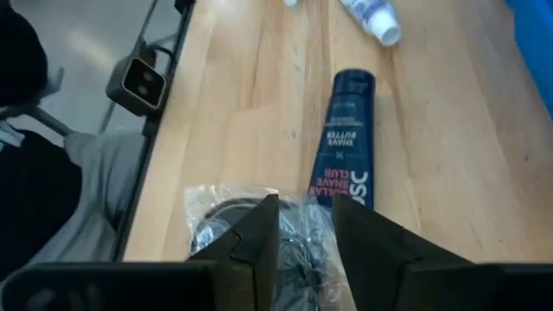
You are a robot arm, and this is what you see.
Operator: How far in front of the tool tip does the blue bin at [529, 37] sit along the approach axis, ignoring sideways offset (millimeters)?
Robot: Approx. 70 millimeters.
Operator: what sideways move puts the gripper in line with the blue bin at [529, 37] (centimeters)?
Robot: Approximately 12.7 centimeters to the right.
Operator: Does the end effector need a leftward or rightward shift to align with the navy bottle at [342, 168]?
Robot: Confirmed: right.
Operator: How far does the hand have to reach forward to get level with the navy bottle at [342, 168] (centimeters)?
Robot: That'd be 6.0 centimeters.
